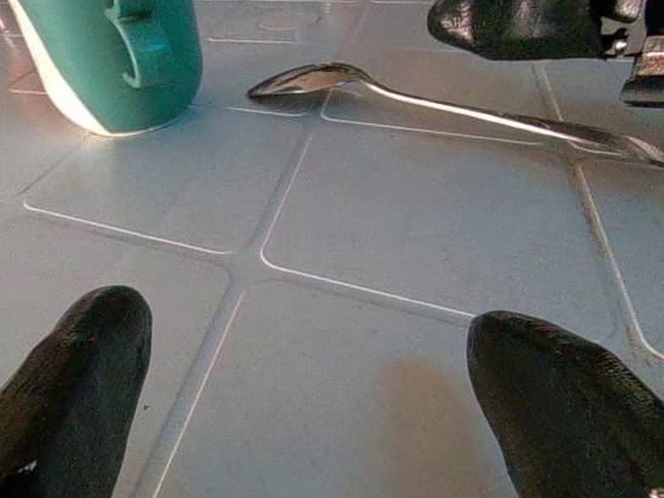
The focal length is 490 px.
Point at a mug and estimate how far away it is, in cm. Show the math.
Position in the image: (116, 58)
Opposite edges: (36, 66), (201, 66)
Size in pixels = 201 - 36 = 165 px
Real size ≈ 7.3 cm
Distance from the camera = focal length × real size / size in pixels = 490 × 7.3 / 165 = 21.7 cm
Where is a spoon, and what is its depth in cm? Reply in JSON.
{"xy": [309, 78], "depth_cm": 24.0}
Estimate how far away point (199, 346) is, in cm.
13.5
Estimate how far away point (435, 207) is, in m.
0.170
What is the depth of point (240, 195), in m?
0.189
